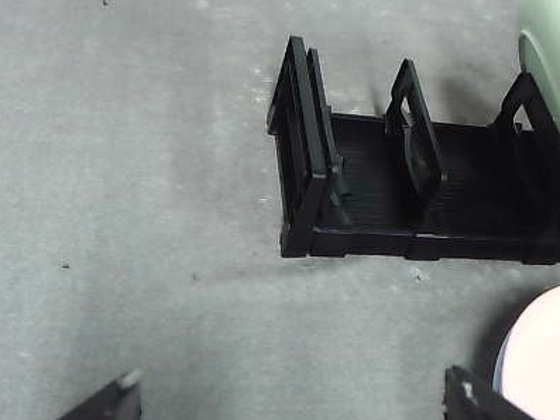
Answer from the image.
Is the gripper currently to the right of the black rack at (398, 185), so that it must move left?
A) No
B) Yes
A)
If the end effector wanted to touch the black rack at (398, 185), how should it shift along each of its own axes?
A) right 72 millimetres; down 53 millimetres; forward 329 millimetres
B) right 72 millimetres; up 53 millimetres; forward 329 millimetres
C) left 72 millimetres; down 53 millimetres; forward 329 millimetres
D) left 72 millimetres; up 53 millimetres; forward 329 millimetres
A)
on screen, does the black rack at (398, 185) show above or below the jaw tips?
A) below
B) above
B)
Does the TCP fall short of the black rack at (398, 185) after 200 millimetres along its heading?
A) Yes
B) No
A)
